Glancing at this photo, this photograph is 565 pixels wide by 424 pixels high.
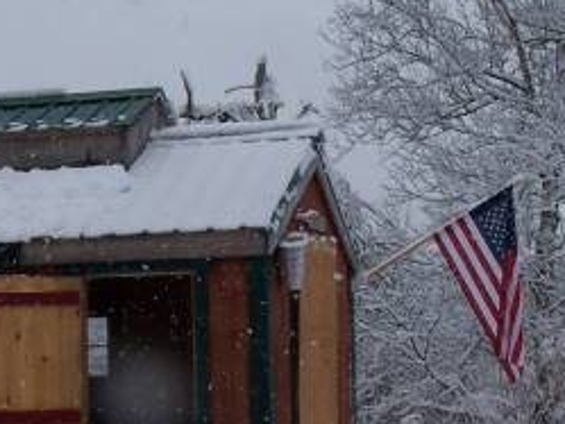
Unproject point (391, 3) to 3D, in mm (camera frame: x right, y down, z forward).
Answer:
(1450, -2774, 16505)

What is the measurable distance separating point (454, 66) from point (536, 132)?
175cm

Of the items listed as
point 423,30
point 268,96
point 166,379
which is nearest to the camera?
point 166,379

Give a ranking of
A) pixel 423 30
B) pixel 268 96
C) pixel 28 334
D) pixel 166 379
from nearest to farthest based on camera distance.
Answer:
pixel 28 334, pixel 166 379, pixel 268 96, pixel 423 30

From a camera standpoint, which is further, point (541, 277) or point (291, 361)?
point (541, 277)

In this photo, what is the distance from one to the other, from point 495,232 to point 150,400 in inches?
153

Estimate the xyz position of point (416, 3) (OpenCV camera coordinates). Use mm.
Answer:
(1777, -2766, 16456)

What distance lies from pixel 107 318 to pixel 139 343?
38 centimetres

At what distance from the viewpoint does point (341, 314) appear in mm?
11257

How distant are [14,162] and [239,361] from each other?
9.02ft

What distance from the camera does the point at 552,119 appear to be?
14994mm

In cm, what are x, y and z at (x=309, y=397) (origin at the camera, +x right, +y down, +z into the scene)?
(22, 150, 984)

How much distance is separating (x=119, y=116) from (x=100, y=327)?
2445 millimetres

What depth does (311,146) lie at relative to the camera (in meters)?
9.91

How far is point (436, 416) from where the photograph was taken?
50.1 feet

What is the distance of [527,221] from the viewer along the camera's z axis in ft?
48.7

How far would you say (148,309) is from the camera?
11399 millimetres

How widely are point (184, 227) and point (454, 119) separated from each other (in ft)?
26.9

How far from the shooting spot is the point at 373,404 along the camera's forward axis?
1561 cm

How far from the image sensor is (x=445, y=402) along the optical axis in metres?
15.1

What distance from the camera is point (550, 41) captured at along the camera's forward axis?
16347 mm

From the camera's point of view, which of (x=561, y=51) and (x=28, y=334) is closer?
(x=28, y=334)
